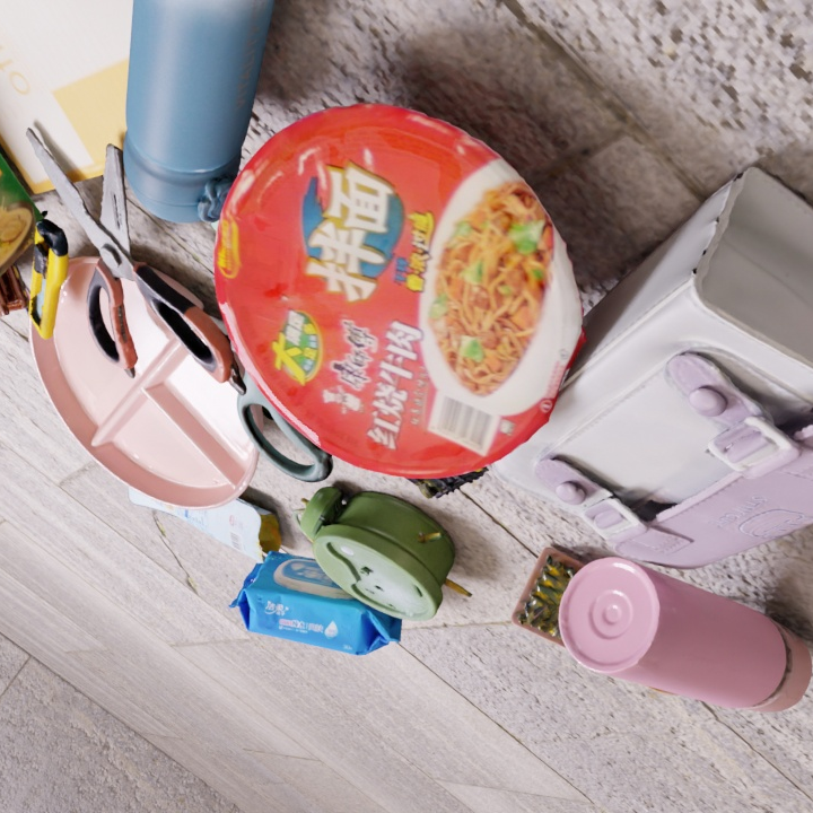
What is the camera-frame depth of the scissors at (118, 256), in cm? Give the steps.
Edges: (28, 128), (241, 385)
True size across the line of sight: about 22.6 cm
Apparent size = sqrt((241 - 28)^2 + (385 - 128)^2) = 334 px
Focal length: about 1040 px
Distance = focal length * true size / apparent size = 1040 * 22.6 / 334 = 70.4 cm
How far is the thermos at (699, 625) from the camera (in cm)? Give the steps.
Edges: (562, 598), (806, 689)
True size across the line of sight: about 16.0 cm
Apparent size = sqrt((806 - 562)^2 + (689 - 598)^2) = 260 px
Distance = focal length * true size / apparent size = 1040 * 16.0 / 260 = 64.0 cm
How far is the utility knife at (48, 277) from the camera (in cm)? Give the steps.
Edges: (54, 223), (42, 338)
True size across the line of sight: about 8.4 cm
Apparent size = sqrt((54 - 42)^2 + (338 - 223)^2) = 116 px
Distance = focal length * true size / apparent size = 1040 * 8.4 / 116 = 75.3 cm
